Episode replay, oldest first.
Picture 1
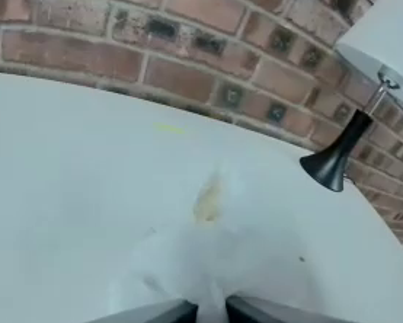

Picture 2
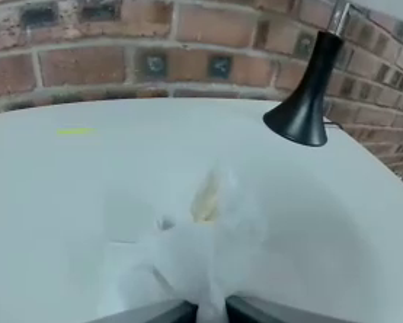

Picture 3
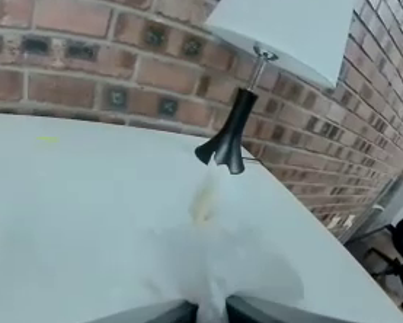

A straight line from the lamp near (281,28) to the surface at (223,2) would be 3.9 inches long.
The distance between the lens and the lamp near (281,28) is 8.9 inches.
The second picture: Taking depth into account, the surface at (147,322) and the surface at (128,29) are 12.0 inches apart.
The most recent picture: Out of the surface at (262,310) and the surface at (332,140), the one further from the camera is the surface at (332,140).
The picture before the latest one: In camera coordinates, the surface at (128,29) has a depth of 10.1 inches.
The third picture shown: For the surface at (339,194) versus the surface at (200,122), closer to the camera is the surface at (200,122).
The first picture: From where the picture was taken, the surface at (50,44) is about 11.3 inches away.
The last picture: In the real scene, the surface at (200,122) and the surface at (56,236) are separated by 14.6 inches, point to point.
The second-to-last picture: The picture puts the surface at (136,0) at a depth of 9.4 inches.
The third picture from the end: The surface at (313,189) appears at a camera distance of 12.4 inches.
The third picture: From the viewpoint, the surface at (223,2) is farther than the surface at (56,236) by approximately 4.4 inches.
